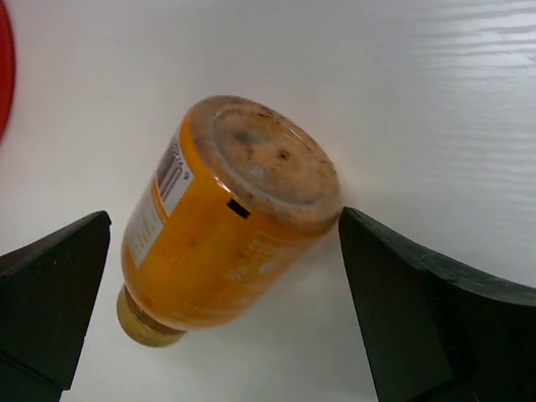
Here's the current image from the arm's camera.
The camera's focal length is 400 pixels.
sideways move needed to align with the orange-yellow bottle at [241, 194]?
Right 0.006 m.
